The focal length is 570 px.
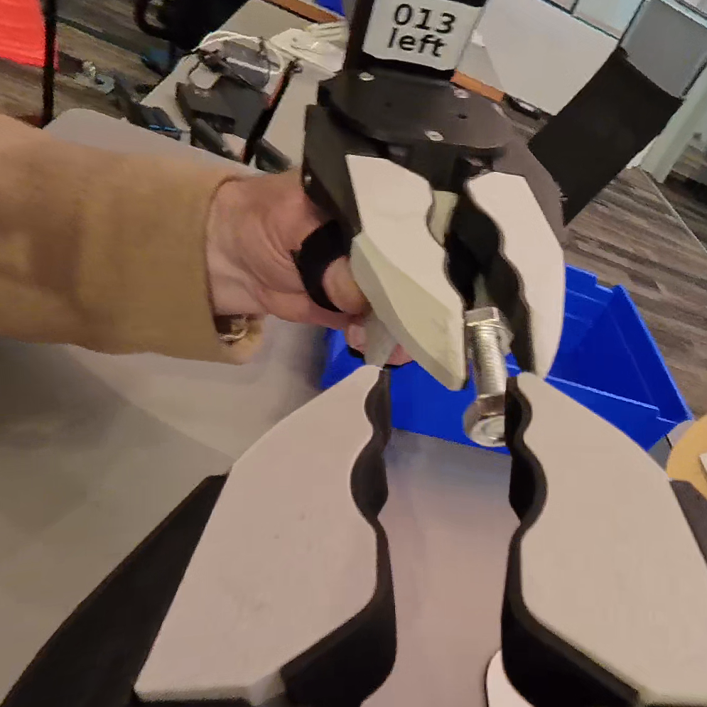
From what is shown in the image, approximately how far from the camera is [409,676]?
0.315 m

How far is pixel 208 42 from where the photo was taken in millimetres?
1298

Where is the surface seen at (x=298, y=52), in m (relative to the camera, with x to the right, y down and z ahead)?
(-0.103, -0.681, 1.444)

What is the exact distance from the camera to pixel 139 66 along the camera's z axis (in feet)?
9.806

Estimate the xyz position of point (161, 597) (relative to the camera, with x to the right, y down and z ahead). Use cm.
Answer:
(-2.4, 3.2, 7.6)

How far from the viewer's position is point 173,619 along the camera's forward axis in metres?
0.073

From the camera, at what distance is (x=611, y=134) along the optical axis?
1206mm

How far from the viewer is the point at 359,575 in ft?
0.247

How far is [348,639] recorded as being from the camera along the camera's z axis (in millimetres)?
67

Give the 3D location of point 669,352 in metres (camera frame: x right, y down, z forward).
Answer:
(1.490, -0.003, 2.469)

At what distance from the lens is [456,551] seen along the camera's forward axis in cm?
39.2

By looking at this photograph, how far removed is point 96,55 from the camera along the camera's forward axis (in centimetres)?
289.8
